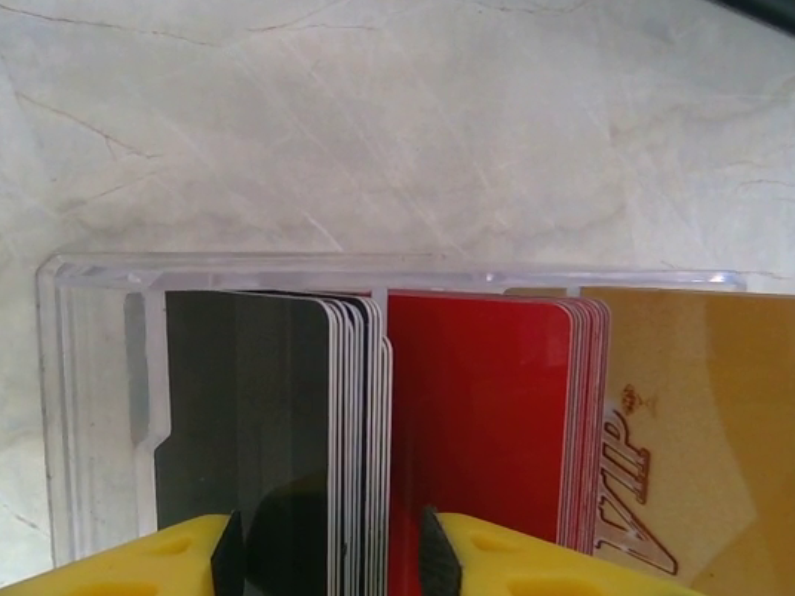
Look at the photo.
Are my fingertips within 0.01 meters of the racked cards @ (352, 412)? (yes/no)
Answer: No.
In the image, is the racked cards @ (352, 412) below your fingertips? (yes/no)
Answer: No.
